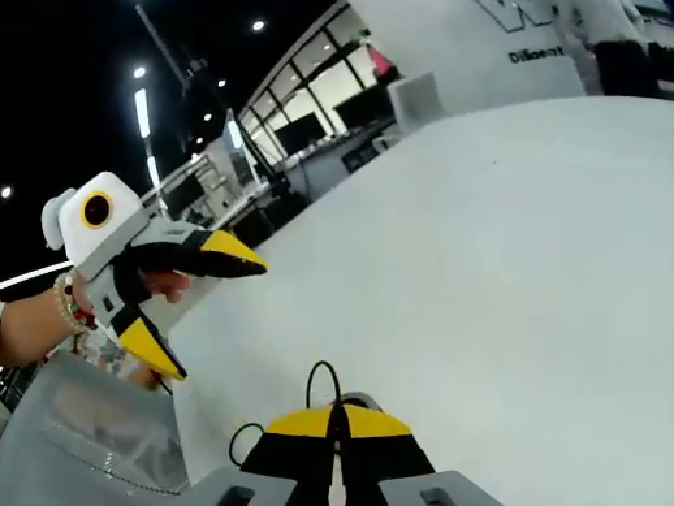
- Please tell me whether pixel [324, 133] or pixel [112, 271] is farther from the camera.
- Pixel [324, 133].
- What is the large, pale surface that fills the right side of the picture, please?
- A white tabletop.
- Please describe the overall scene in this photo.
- The photo shows a tilted view across a large white tabletop in an office-like room with a dark ceiling and bright lights. A person's hand holds a gripper with yellow and black tips on the left, and similar gripper tips appear at the bottom. Desks with monitors can be seen in the background.
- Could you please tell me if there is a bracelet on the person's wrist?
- Yes, the person is wearing a beaded bracelet.
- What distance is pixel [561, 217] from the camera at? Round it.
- Approximately 21 cm.
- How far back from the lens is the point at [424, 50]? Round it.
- Approximately 167 cm.
